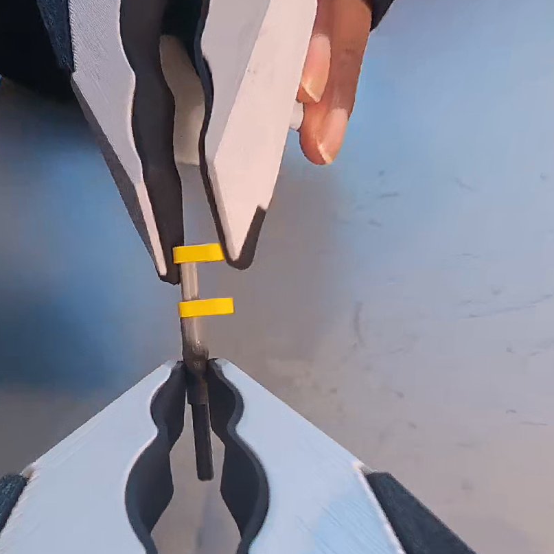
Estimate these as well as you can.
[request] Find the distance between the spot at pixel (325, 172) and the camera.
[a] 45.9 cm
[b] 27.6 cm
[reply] b
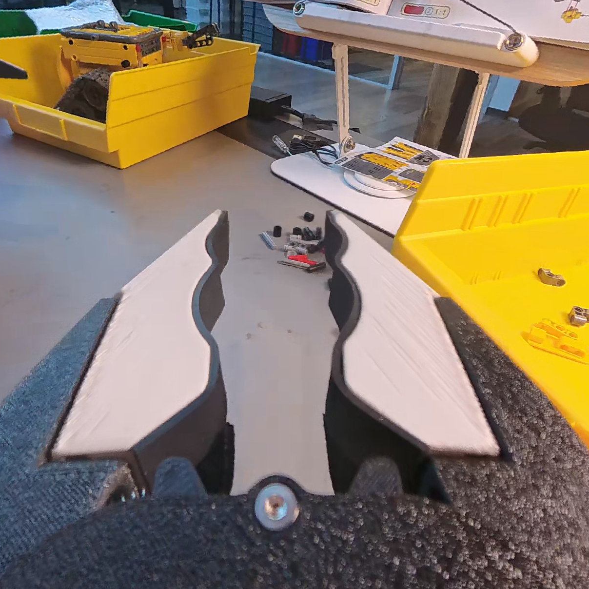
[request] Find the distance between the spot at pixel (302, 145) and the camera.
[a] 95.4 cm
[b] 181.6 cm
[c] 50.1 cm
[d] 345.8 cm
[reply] c
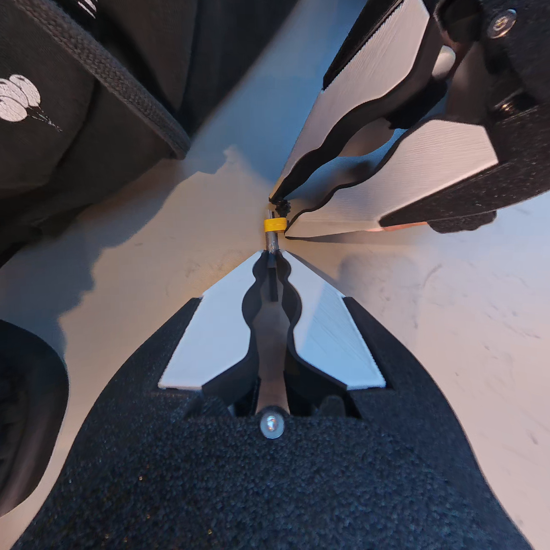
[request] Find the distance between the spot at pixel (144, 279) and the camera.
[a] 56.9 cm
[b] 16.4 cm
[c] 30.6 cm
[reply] b
